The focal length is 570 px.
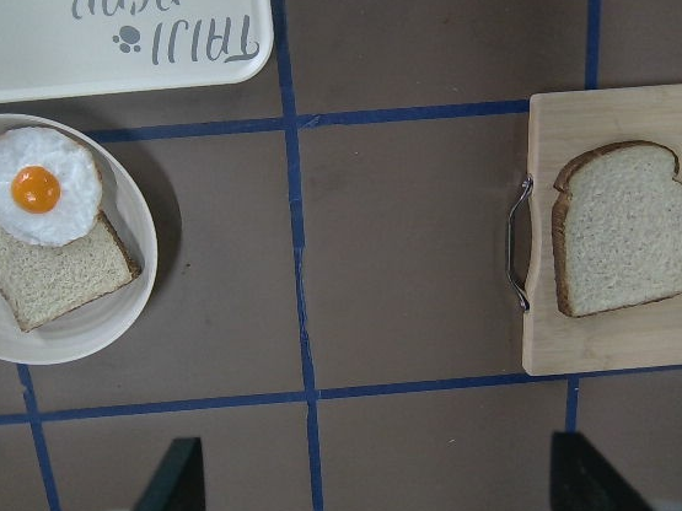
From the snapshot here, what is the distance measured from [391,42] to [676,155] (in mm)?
237

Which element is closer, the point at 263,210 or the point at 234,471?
the point at 263,210

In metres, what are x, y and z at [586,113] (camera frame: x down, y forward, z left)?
(-0.109, 0.441, -0.189)

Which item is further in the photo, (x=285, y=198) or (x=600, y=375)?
(x=600, y=375)

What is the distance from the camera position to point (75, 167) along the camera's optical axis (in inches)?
16.46

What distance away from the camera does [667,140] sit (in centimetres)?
45.1

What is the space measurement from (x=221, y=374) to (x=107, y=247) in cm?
14.7

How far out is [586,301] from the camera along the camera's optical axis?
0.472 meters

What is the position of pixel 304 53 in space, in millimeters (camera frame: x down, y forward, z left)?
(-153, 429, 28)

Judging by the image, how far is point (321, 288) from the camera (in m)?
0.485

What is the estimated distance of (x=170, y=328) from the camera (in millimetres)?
488

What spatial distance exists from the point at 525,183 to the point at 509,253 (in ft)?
0.199

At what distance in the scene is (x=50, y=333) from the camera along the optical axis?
47.5 cm

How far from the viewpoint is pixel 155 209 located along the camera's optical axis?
45.8cm

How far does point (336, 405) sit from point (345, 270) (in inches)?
5.04

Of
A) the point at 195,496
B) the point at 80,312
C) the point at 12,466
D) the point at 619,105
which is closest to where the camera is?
the point at 195,496

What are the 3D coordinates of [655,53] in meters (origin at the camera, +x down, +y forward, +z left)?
(-0.158, 0.444, -0.245)

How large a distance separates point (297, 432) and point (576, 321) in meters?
0.264

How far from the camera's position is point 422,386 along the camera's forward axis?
517 mm

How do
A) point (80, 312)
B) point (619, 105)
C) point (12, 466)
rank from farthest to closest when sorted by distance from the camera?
1. point (12, 466)
2. point (80, 312)
3. point (619, 105)

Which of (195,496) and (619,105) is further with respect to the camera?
(619,105)

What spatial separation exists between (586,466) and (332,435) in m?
0.420

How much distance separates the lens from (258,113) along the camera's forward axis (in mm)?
440
